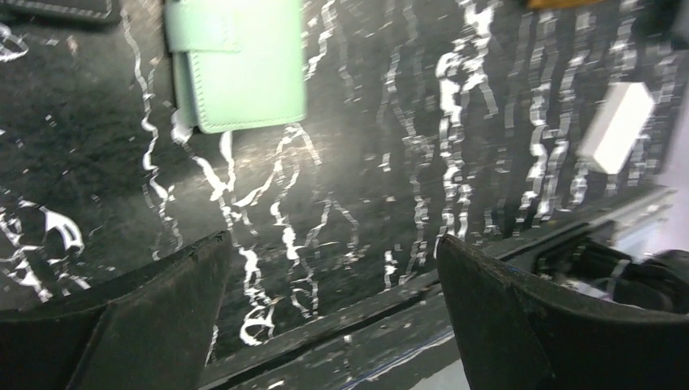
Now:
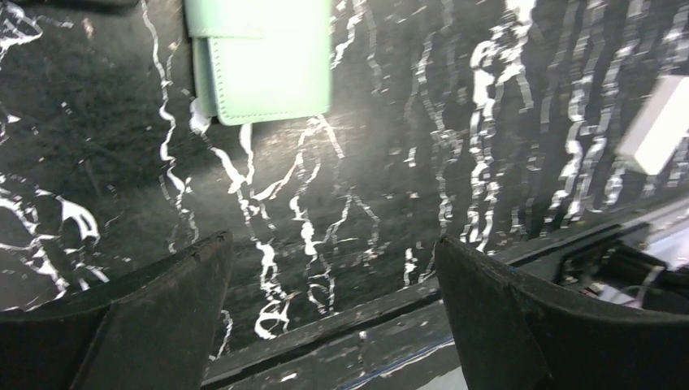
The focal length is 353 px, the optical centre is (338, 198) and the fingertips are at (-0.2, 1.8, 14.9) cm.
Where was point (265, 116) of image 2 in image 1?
[244, 124]
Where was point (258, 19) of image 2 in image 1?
[235, 34]
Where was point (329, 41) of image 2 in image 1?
[302, 54]
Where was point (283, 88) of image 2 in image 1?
[261, 98]
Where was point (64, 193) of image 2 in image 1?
[48, 204]
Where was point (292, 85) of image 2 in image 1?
[269, 95]
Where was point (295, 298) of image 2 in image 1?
[279, 303]
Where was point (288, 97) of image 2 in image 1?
[265, 105]
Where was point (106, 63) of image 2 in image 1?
[90, 78]
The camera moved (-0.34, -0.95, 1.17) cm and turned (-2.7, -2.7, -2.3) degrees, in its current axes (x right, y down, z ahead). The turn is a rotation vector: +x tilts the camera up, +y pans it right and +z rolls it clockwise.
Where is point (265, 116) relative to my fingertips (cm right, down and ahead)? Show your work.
In image 1: (244, 124)
Lens distortion: small
Corrected for the turn = (244, 124) rotated by (2.7, 2.7, 2.3) degrees = (264, 104)
Disparity in y = 104 - 116 = -12 px
Pixels from centre = 104 - 198 = -94 px
Depth = (focal length × move down - pixels from centre × move ahead) / disparity = (353 × (-0.95) - (-94) × 1.17) / (-12) = (-335.35 - (-109.98)) / (-12) = -225.37 / (-12) = 18.8 cm
Right of the camera = (x - centre x) × depth / focal length = (265 - 338) × 18.8 / 353 = -3.9 cm
Down from the camera = (y - centre y) × depth / focal length = (116 - 198) × 18.8 / 353 = -4.4 cm
From the fingertips = (right, down, depth) - fingertips = (-3.9, -4.4, 18.8) - (-0.2, 1.8, 14.9) = (-3.7, -6.2, 3.9) cm
Between the fingers? no
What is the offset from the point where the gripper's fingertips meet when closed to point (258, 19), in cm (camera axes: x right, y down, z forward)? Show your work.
In image 1: (235, 34)
Lens distortion: small
Corrected for the turn = (235, 34) rotated by (2.7, 2.7, 2.3) degrees = (258, 12)
Disparity in y = 12 - 19 = -7 px, too small to triangulate
Depth ≈ 16.8 cm
Right of the camera = (x - centre x) × depth / focal length = (258 - 338) × 16.8 / 353 = -3.8 cm
Down from the camera = (y - centre y) × depth / focal length = (19 - 198) × 16.8 / 353 = -8.5 cm
From the fingertips = (right, down, depth) - fingertips = (-3.8, -8.5, 16.8) - (-0.2, 1.8, 14.9) = (-3.6, -10.3, 1.9) cm
Between the fingers? no
